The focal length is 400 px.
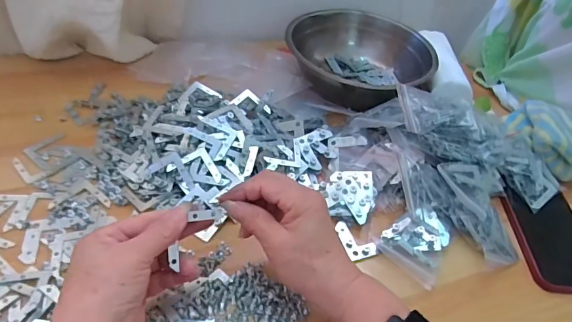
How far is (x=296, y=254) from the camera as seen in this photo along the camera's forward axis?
0.293m

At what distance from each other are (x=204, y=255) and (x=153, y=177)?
0.104 meters

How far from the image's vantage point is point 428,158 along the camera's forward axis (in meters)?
0.448

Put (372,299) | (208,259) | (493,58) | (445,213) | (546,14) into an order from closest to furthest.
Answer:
1. (372,299)
2. (208,259)
3. (445,213)
4. (546,14)
5. (493,58)

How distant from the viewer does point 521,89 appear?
0.594 meters

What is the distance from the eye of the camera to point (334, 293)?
285mm

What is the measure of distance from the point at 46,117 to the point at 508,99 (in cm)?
62.9

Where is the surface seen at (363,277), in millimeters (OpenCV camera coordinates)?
(58, 86, 299)

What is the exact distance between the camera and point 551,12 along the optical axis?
19.86 inches

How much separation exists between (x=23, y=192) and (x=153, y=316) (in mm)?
198

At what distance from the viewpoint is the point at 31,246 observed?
0.376 meters

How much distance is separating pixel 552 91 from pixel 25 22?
697 millimetres

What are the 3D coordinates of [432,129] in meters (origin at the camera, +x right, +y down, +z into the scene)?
(0.162, -0.034, 0.432)

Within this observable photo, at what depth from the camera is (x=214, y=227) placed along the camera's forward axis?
39.8 centimetres

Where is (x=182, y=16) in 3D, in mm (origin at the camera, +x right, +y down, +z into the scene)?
(-148, -210, 593)

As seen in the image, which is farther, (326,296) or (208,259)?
(208,259)

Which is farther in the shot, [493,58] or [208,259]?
[493,58]

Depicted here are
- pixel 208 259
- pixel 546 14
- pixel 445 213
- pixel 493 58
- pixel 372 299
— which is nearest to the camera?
pixel 372 299

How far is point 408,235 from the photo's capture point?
15.40 inches

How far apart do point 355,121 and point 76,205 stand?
12.02 inches

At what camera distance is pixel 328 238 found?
0.990 ft

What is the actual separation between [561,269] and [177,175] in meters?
0.495

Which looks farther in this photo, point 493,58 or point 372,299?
point 493,58
